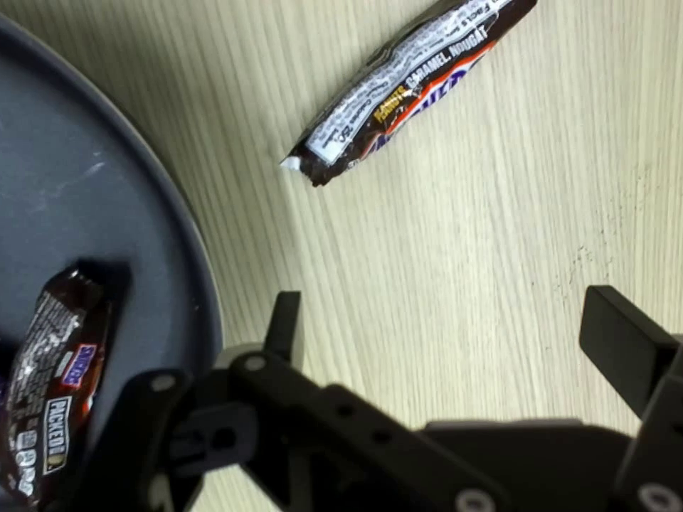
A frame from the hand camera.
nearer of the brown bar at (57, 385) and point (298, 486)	point (298, 486)
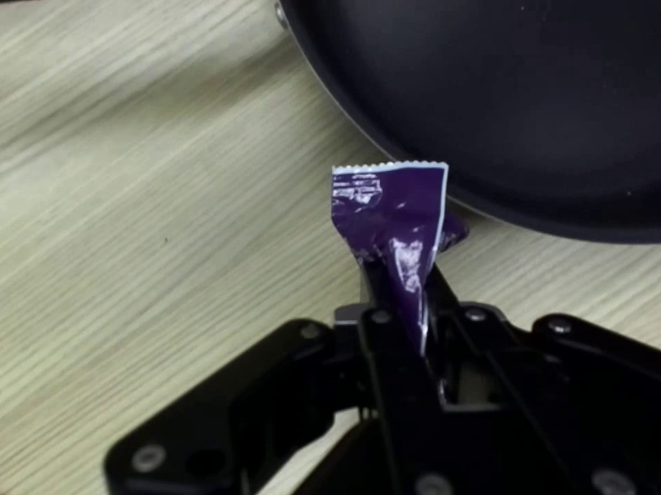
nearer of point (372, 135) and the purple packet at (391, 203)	the purple packet at (391, 203)
